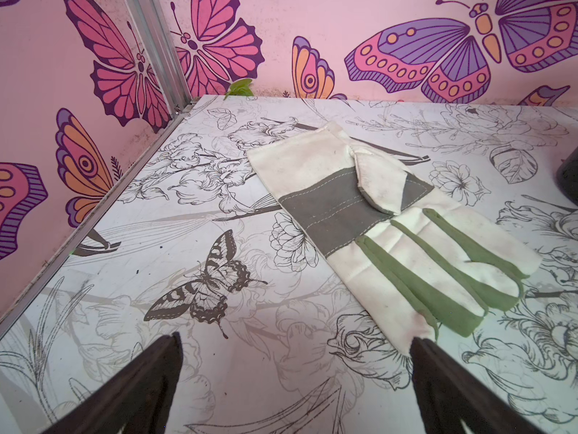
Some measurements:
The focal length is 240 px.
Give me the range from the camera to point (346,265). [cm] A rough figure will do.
Roughly 19 cm.
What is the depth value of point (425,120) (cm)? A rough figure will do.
About 33 cm.
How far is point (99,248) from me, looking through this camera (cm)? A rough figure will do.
Estimated at 23 cm.
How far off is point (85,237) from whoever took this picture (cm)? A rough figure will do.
Roughly 24 cm.
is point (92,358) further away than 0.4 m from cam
No.
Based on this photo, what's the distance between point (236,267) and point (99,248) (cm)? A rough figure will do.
It's about 13 cm.
